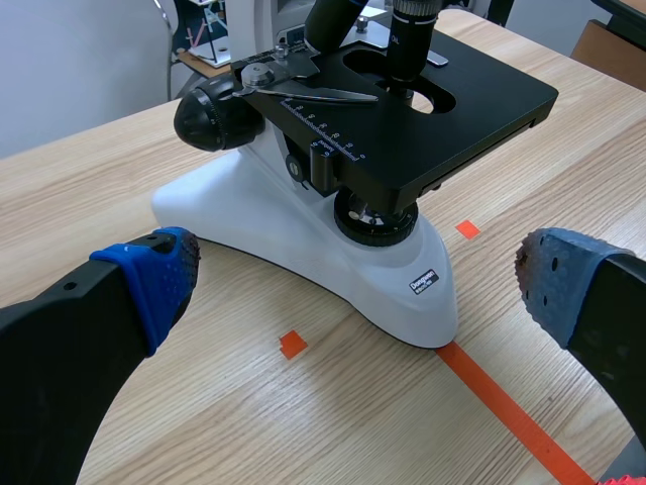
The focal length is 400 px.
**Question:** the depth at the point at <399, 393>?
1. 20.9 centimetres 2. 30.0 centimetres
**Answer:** 2

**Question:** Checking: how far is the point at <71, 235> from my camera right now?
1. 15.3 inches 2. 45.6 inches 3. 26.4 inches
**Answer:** 1

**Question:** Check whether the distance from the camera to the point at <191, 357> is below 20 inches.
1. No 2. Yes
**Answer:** 2

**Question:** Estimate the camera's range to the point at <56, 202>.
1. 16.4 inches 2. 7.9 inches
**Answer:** 1

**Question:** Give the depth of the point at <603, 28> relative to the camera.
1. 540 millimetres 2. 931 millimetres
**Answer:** 2

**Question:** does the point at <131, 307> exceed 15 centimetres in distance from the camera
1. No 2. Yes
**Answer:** 1

